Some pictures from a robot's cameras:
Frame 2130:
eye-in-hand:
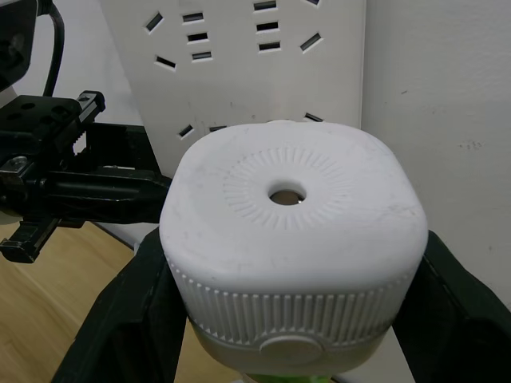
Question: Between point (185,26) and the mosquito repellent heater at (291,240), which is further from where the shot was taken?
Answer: point (185,26)

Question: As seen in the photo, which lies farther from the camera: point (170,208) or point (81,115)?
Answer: point (81,115)

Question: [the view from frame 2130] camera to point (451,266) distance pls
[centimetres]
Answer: ~6.8 cm

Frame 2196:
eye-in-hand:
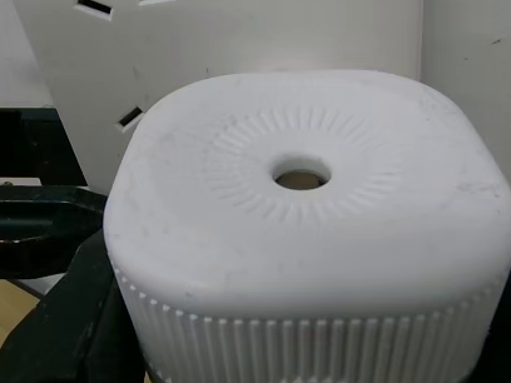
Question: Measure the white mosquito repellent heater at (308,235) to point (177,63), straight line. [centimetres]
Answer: ~5.8 cm

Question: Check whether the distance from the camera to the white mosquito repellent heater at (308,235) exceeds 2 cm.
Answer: yes

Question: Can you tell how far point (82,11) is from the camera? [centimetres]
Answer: ~9.6 cm

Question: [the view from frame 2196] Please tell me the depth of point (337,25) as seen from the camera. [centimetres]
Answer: ~9.8 cm

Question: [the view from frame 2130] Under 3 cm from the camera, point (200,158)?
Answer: no

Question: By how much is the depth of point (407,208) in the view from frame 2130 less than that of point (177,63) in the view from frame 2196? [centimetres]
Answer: 3.7 cm

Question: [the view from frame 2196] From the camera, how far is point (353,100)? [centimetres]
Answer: ~8.1 cm

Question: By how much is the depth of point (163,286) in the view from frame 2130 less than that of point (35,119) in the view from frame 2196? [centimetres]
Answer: 7.8 cm

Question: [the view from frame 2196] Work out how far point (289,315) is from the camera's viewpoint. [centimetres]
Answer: ~5.7 cm

